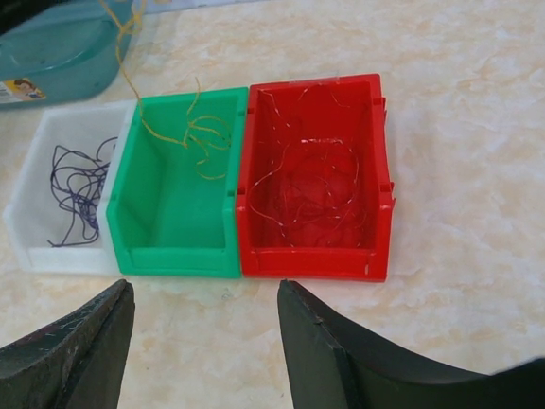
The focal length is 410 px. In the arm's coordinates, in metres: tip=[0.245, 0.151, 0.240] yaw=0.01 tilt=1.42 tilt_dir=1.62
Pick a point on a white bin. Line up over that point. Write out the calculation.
White bin: at (62, 258)
Where the gripper would land: (288, 393)
Gap right in the picture ≈ -0.210 m
Gap up in the picture ≈ 0.130 m
Picture right, in the arm's axes = (cos(yaw), sin(yaw)) = (cos(0.01), sin(0.01)) = (1.000, 0.010)
Picture up, in the arm's axes = (-sin(yaw), cos(yaw)) = (-0.010, 1.000)
Move = gap right * picture right + gap up * picture up = -0.210 * (1.000, 0.010) + 0.130 * (-0.010, 1.000) = (-0.211, 0.128) m
Goal = tip + move = (0.245, 0.151) + (-0.211, 0.128) = (0.034, 0.279) m
Length of the move = sqrt((-0.211)^2 + 0.128^2) = 0.247 m
Lined up before the move (within 0.02 m)? 0.247 >= 0.02, so no
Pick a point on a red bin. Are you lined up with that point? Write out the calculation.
Red bin: at (313, 264)
Where the gripper would land: (288, 393)
Gap right in the picture ≈ 0.035 m
Gap up in the picture ≈ 0.093 m
Picture right, in the arm's axes = (cos(yaw), sin(yaw)) = (cos(0.01), sin(0.01)) = (1.000, 0.010)
Picture up, in the arm's axes = (-sin(yaw), cos(yaw)) = (-0.010, 1.000)
Move = gap right * picture right + gap up * picture up = 0.035 * (1.000, 0.010) + 0.093 * (-0.010, 1.000) = (0.034, 0.093) m
Goal = tip + move = (0.245, 0.151) + (0.034, 0.093) = (0.279, 0.244) m
Length of the move = sqrt(0.034^2 + 0.093^2) = 0.099 m
Lined up (within 0.02 m)? 0.099 >= 0.02, so no
